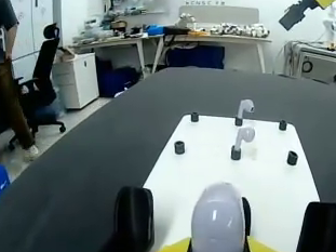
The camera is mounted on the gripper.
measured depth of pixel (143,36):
2.65 m
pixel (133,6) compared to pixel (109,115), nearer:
pixel (109,115)
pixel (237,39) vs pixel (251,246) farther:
pixel (237,39)
